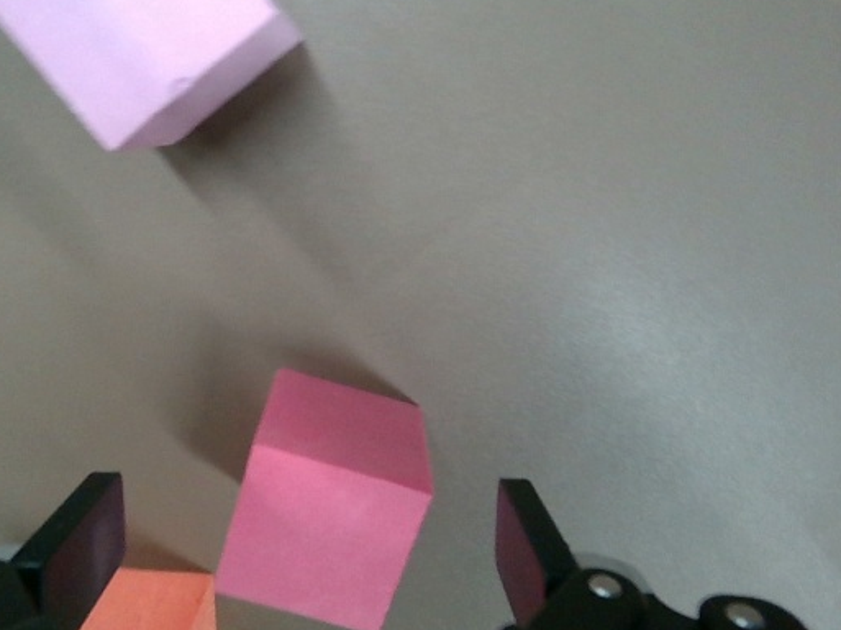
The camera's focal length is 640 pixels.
- Please say which way the orange block located at 151,612 must be moved horizontally for it to be centred in this photo.
(A) right
(B) left
- A
- Can you tell me whether the gripper should move up or down in the image to get closer to the orange block located at 151,612?
(A) up
(B) down
- B
- Would the gripper's fingertips stop short of the orange block located at 151,612 on a forward move of 5 cm?
(A) No
(B) Yes
- B
